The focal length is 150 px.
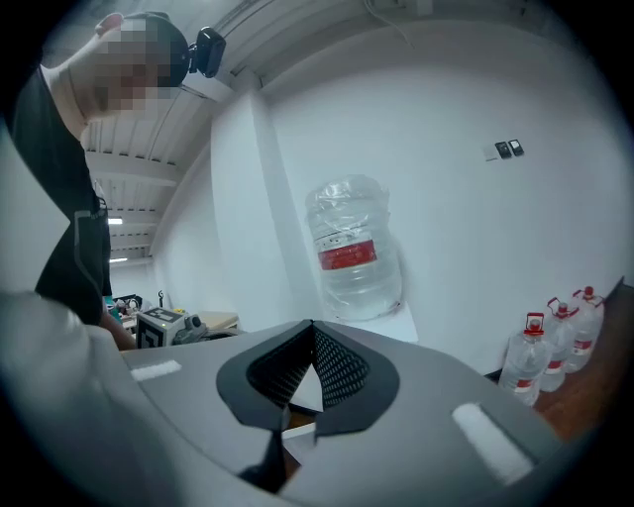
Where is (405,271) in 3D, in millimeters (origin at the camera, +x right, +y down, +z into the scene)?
(432, 102, 666)

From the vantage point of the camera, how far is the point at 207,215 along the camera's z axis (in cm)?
133.7

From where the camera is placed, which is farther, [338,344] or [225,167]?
[225,167]

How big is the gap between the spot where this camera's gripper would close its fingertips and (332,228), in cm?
34.1

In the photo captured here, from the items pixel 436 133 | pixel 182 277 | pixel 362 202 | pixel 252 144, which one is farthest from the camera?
pixel 182 277

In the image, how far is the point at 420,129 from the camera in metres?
0.560

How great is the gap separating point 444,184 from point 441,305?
0.593 meters

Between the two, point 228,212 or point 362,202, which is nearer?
point 362,202

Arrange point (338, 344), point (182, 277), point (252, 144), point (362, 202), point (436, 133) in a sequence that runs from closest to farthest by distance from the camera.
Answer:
point (338, 344) < point (362, 202) < point (436, 133) < point (252, 144) < point (182, 277)

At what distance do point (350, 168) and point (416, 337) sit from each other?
2.620 ft

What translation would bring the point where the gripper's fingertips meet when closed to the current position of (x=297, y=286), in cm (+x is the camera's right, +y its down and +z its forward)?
(-8.8, 12.2, 60.9)

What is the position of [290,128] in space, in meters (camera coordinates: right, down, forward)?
(-0.183, -0.855, 0.864)

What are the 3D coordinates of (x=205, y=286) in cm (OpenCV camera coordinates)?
(-127.8, 41.1, 146.4)

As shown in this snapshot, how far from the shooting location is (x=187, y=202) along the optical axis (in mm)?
1555

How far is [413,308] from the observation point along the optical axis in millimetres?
654

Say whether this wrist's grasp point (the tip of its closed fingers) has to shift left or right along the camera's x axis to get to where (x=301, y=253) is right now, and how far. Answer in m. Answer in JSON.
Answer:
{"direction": "left", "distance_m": 0.078}

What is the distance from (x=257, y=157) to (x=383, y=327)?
0.976m

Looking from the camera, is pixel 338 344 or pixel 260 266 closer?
pixel 338 344

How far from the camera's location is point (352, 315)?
1.487 ft

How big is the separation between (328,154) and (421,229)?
0.645 meters

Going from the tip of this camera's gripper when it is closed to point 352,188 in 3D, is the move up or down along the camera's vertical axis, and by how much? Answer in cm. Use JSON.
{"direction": "up", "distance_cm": 23.0}

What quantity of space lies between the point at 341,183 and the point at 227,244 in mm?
796

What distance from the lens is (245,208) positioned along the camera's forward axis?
772 mm

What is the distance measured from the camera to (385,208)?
0.421 m

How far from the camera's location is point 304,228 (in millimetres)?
864

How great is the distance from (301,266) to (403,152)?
0.801 meters

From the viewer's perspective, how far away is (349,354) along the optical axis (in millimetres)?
68
